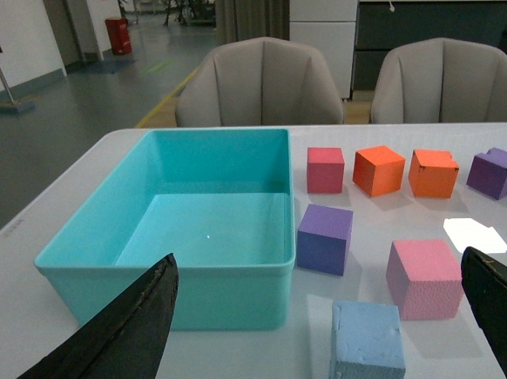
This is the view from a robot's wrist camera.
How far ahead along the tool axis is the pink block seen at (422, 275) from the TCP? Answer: 17.3 centimetres
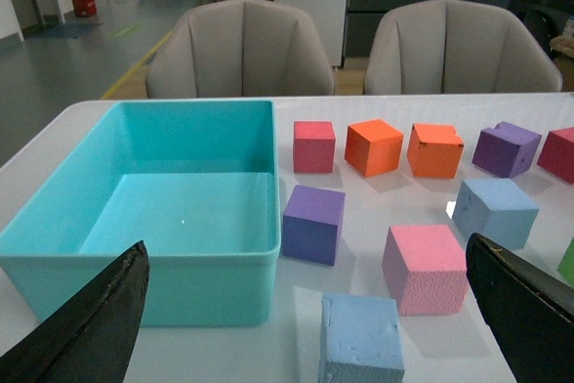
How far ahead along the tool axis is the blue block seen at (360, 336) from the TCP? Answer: 10.5 centimetres
